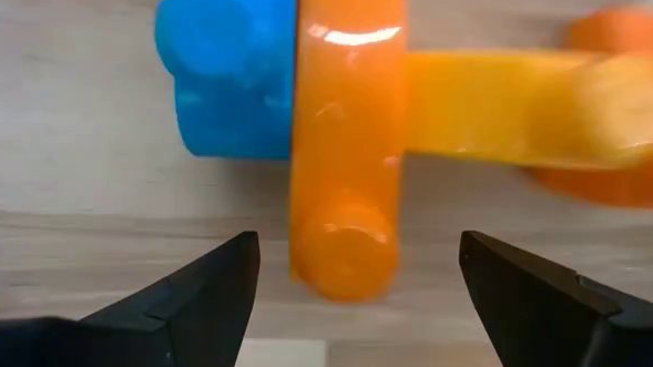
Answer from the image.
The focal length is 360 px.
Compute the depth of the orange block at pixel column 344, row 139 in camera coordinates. approx. 89 mm
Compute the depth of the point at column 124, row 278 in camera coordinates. approx. 145 mm
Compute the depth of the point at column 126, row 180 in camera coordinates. approx. 138 mm
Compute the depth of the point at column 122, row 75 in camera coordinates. approx. 130 mm
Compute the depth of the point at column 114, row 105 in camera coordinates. approx. 132 mm
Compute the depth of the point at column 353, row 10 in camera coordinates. approx. 84 mm
